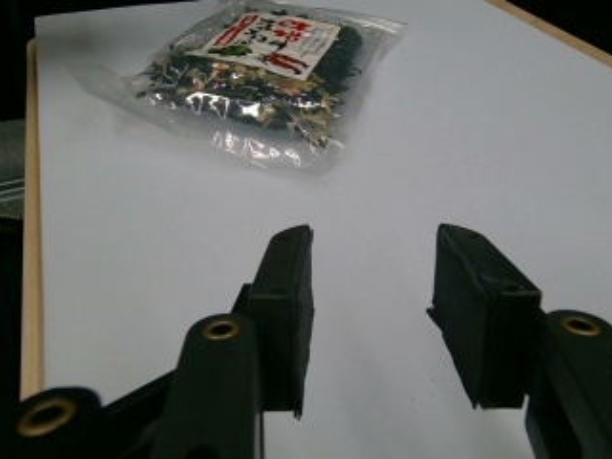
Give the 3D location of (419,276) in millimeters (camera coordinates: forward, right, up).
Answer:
(220, 62, -25)

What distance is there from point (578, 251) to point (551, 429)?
207 millimetres

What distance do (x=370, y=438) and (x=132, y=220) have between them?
0.176 m

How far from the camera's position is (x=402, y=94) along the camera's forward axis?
34.9cm

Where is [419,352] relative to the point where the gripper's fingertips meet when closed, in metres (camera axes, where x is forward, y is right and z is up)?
(0.079, 0.036, -0.051)

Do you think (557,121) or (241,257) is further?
(557,121)

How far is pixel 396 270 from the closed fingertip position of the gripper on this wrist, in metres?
0.117

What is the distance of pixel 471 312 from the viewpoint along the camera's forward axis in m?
0.078

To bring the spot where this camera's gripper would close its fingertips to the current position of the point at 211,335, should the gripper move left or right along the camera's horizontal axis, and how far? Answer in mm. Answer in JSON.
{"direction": "left", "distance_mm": 33}

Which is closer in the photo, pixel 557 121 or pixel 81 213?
pixel 81 213

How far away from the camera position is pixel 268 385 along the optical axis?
76 millimetres

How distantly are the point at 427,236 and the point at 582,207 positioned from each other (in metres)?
0.112

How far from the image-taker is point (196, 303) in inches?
8.32

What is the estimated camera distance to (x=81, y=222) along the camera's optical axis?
0.820ft

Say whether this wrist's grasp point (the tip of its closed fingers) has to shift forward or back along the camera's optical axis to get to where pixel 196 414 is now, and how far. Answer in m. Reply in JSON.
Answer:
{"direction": "back", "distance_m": 0.057}

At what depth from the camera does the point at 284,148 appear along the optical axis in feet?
0.931

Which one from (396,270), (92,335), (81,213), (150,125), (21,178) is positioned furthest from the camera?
(21,178)

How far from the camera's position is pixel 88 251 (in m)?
0.235

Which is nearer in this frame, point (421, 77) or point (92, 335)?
point (92, 335)

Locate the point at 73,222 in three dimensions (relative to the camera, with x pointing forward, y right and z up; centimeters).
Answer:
(25.0, -13.4, 0.4)

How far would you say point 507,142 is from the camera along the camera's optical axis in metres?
0.305

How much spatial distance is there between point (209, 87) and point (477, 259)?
0.908 feet

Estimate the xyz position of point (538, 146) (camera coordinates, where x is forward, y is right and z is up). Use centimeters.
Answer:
(30.2, 17.7, 6.3)

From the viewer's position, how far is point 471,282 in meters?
0.078

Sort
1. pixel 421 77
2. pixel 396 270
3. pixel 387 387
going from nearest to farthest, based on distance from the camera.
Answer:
pixel 387 387, pixel 396 270, pixel 421 77

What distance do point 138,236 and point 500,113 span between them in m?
0.288

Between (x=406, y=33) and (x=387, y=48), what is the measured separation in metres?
0.053
